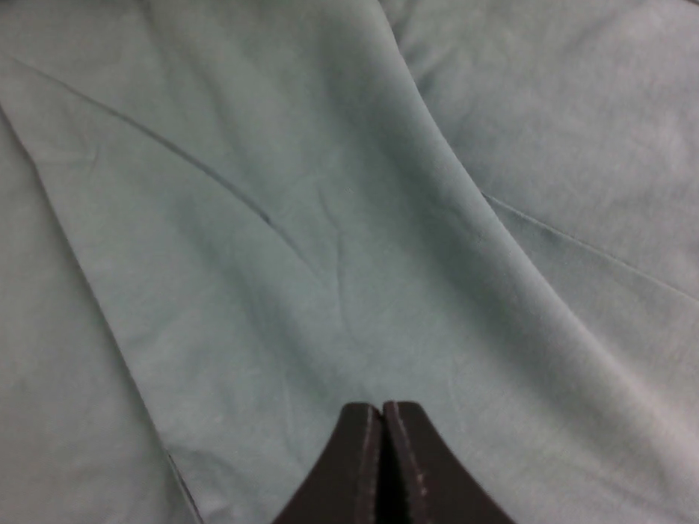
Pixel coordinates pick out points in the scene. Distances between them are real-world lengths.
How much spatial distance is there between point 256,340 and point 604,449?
12.4cm

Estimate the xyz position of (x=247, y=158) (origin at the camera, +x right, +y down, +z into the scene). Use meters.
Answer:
(-0.040, -0.041, 0.268)

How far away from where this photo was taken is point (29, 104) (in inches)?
11.50

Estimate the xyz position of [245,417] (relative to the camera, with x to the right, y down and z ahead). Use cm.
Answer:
(-3.7, 5.5, 23.9)

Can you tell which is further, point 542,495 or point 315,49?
point 315,49

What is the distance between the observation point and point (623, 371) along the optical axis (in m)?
0.223

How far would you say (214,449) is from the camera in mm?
237

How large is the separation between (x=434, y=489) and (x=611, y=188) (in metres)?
0.184

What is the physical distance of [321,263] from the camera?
250 millimetres

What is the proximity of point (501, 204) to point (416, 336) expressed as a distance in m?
0.057

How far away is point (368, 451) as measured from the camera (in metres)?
0.095

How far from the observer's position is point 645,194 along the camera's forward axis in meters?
0.238

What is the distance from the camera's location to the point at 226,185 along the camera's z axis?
267 millimetres

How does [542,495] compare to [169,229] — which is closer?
[542,495]

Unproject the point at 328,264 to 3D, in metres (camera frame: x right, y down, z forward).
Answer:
(-0.008, 0.001, 0.250)

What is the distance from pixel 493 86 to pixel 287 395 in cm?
13.8

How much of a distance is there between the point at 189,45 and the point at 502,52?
128 mm

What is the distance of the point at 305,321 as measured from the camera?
0.807ft

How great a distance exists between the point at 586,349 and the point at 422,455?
0.493 ft

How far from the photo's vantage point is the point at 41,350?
0.260 m
